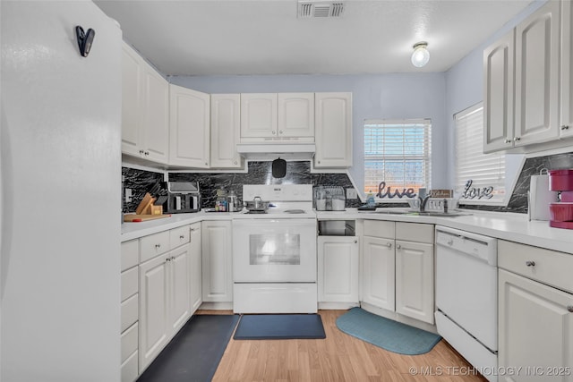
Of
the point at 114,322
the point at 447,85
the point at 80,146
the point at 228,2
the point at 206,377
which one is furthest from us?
the point at 447,85

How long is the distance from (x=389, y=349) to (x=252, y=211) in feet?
5.41

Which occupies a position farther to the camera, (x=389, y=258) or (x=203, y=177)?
(x=203, y=177)

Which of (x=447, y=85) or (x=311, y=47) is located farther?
(x=447, y=85)

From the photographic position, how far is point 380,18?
2.14 meters

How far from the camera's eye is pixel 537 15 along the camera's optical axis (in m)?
1.51

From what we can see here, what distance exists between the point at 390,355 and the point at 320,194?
170 cm

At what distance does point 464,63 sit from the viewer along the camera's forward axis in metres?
2.75

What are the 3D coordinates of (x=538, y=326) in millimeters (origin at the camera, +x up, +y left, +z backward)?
(-591, -1102, -1166)

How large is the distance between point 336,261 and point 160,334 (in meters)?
1.53

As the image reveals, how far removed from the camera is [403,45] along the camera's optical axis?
2.53 m

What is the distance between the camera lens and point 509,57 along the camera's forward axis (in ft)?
5.59

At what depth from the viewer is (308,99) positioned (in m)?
2.84

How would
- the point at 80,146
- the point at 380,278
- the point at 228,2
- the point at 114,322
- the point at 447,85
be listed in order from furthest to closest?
the point at 447,85
the point at 380,278
the point at 228,2
the point at 114,322
the point at 80,146

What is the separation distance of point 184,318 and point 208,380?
0.59 m

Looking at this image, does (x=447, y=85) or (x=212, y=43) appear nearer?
(x=212, y=43)

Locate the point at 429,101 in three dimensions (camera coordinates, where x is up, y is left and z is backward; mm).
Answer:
(1047, -1671, -3119)

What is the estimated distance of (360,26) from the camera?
223 centimetres

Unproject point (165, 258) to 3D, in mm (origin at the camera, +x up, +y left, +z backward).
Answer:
(-448, 799, -1757)

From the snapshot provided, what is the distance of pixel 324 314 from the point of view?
2.45 meters

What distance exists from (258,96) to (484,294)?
99.5 inches

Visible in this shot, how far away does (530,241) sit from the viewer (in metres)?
1.21

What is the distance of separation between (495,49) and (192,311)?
302 cm
